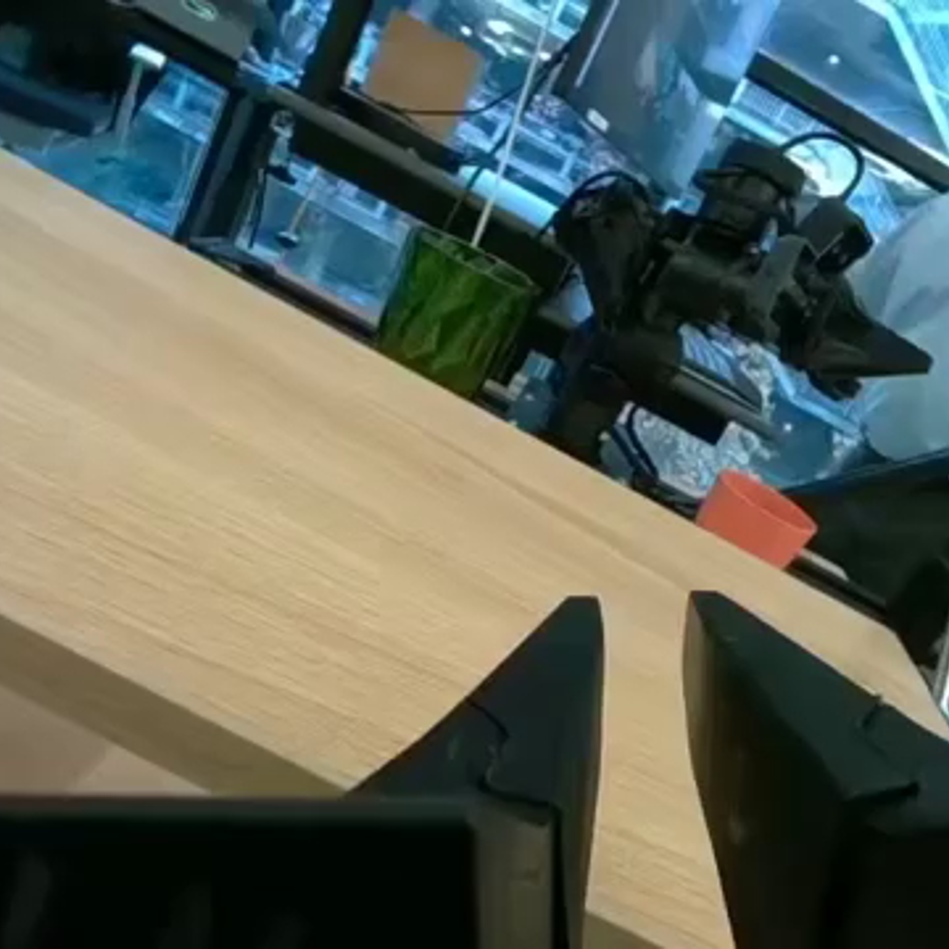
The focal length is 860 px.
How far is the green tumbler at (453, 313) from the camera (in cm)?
60.9
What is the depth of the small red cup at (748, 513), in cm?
58.1
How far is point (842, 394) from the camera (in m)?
0.613
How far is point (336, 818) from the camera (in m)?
0.035
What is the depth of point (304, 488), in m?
0.189
